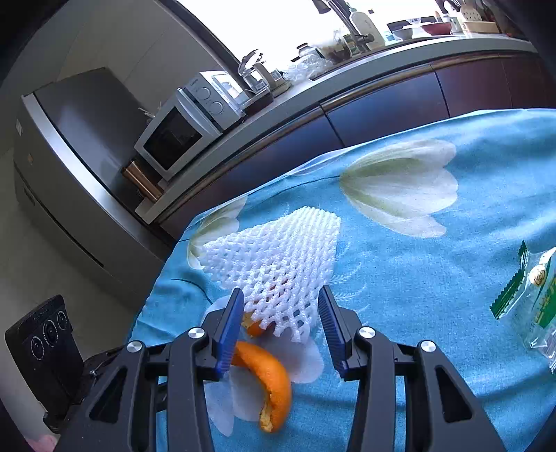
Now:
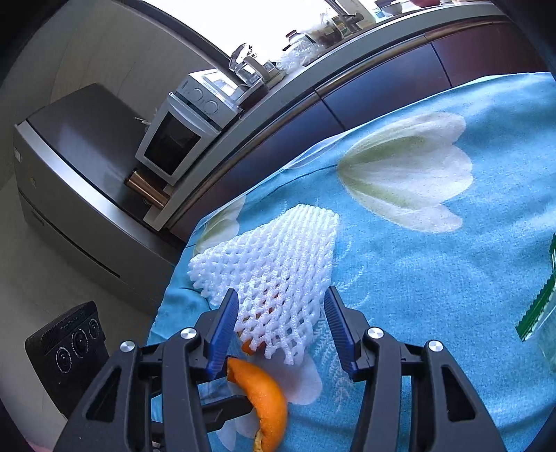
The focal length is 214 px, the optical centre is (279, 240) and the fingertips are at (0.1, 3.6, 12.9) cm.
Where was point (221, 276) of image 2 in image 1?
[232, 262]
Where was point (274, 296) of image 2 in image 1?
[283, 281]
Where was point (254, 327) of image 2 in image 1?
[265, 308]
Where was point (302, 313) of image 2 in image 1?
[309, 297]
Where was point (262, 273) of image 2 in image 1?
[272, 262]
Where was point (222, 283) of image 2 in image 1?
[233, 269]
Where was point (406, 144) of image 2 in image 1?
[403, 164]
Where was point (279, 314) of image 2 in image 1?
[288, 297]
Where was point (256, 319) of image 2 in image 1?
[267, 301]
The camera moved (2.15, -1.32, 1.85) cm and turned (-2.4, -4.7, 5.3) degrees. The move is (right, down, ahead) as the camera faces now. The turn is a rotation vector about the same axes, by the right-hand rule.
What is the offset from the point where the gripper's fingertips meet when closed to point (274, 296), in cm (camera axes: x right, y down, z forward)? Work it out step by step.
Match in image 1: (283, 281)
Lens distortion: small
With the camera's turn undone = (283, 281) rotated by (2.4, 4.7, -5.3) degrees = (304, 271)
Shift in x = 304 - 274 = 30 px
Pixels from centre = 304 - 279 = 25 px
Depth = (focal length · move right - pixels from centre · move ahead) / shift = (214 · 2.15 - 25 · 1.85) / 30 = (460.1 - 46.25) / 30 = 413.85 / 30 = 13.8 cm
Right of the camera = (x - centre x) · depth / focal length = (274 - 279) · 13.8 / 214 = -0.3 cm
Down from the camera = (y - centre y) · depth / focal length = (296 - 240) · 13.8 / 214 = 3.6 cm
Offset = (right, down, depth) - fingertips = (-0.3, 3.6, 13.8) - (0.1, 3.6, 12.9) = (-0.4, 0.0, 0.9) cm
Would closing now pinch that exact spot? maybe
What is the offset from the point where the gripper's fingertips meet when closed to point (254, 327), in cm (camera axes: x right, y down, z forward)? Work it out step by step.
Match in image 1: (265, 308)
Lens distortion: small
With the camera's turn undone = (265, 308) rotated by (2.4, 4.7, -5.3) degrees = (288, 298)
Shift in x = 288 - 254 = 34 px
Pixels from centre = 288 - 279 = 9 px
Depth = (focal length · move right - pixels from centre · move ahead) / shift = (214 · 2.15 - 9 · 1.85) / 34 = (460.1 - 16.65) / 34 = 443.45 / 34 = 13.0 cm
Right of the camera ≈ -1.6 cm
Down from the camera ≈ 5.6 cm
Offset = (right, down, depth) - fingertips = (-1.6, 5.6, 13.0) - (0.1, 3.6, 12.9) = (-1.7, 2.0, 0.1) cm
Would closing now pinch that exact spot? no
